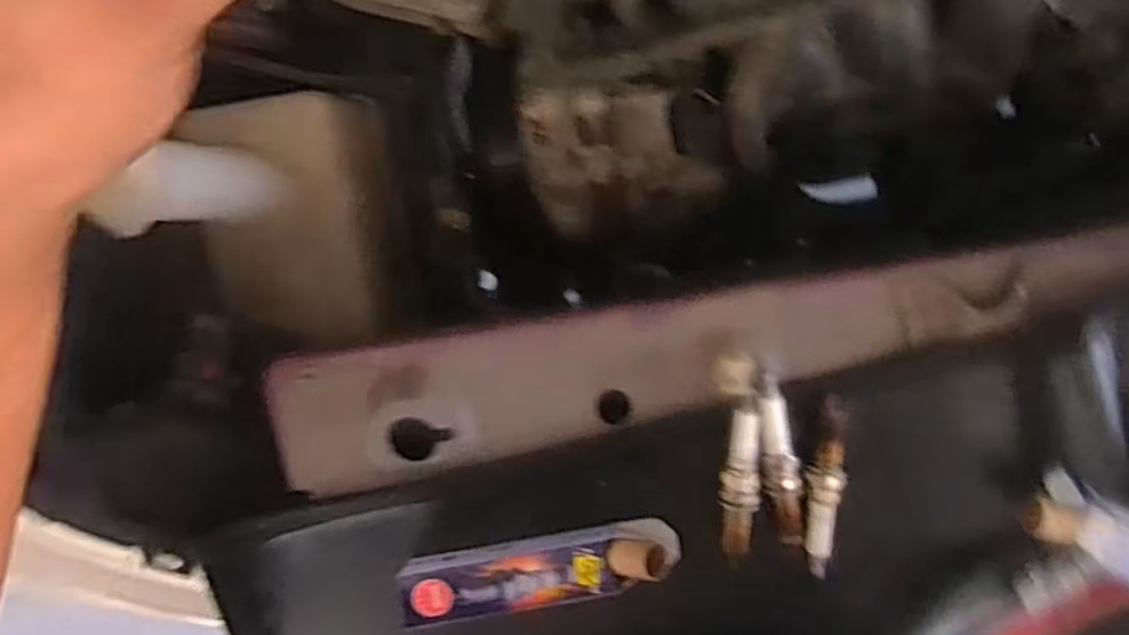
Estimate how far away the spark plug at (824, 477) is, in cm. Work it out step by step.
Edges: (829, 398), (822, 577)
True size ≈ 7.9 cm
Size in pixels = √((829 − 822)² + (577 − 398)²) = 179 px
Focal length ≈ 780 px
Depth = focal length × true size / size in pixels = 780 × 7.9 / 179 = 34.4 cm
